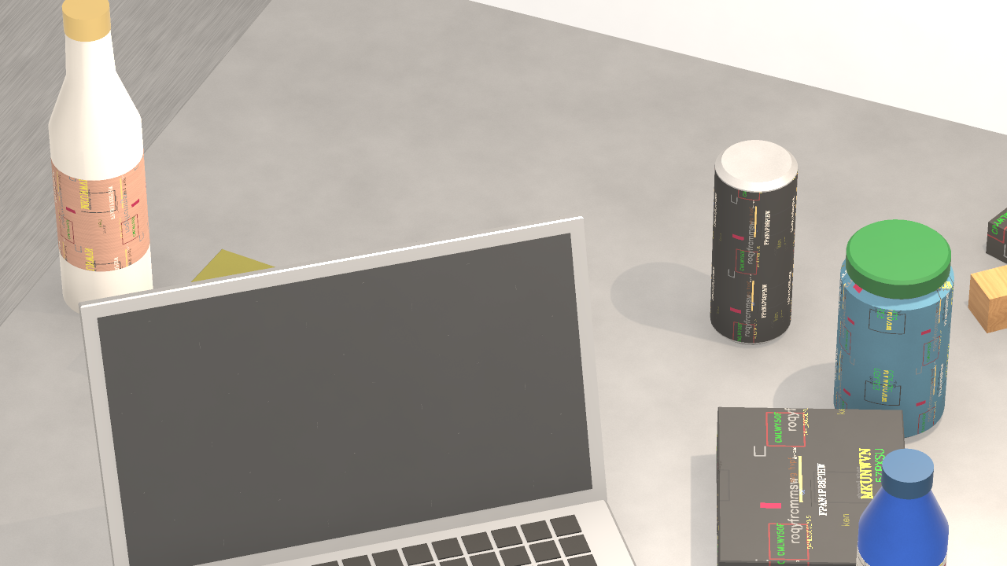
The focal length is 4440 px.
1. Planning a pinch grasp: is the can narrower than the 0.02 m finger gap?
no
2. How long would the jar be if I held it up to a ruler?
0.12 m
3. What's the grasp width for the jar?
0.07 m
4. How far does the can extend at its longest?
0.14 m
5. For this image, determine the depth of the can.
2.84 m
